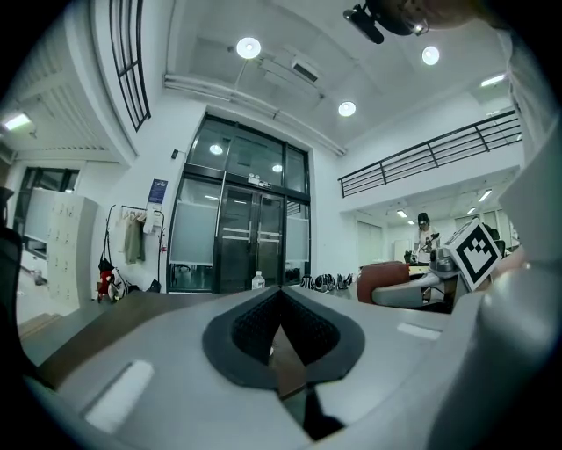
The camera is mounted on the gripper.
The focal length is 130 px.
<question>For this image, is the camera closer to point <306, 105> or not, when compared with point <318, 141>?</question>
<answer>Yes.</answer>
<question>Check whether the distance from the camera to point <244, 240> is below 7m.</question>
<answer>Yes.</answer>
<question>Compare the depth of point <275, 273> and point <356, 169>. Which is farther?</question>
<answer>point <356, 169></answer>
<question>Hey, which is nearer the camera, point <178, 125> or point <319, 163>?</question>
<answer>point <178, 125></answer>
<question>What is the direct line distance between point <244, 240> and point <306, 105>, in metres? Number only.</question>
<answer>4.14</answer>
